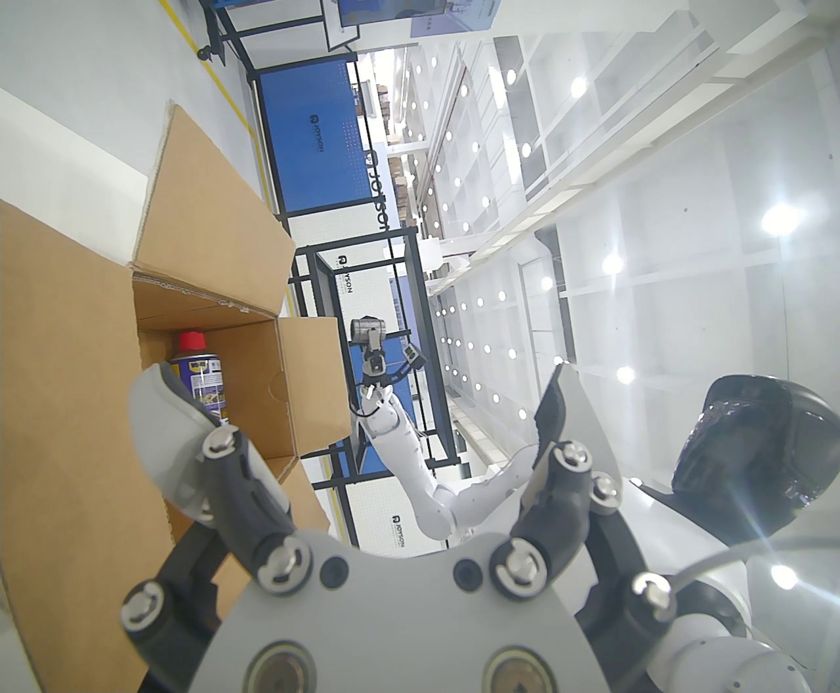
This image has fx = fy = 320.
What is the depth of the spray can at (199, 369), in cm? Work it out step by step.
Physical size ≈ 12.5 cm
Edge pixels: (178, 336), (226, 410)
Apparent size = √((226 − 178)² + (410 − 336)²) = 88 px
Distance from the camera = focal length × physical size / apparent size = 320 × 12.5 / 88 = 45.5 cm
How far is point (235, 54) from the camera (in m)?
2.634
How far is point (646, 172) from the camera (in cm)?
348.9
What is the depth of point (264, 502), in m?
0.072
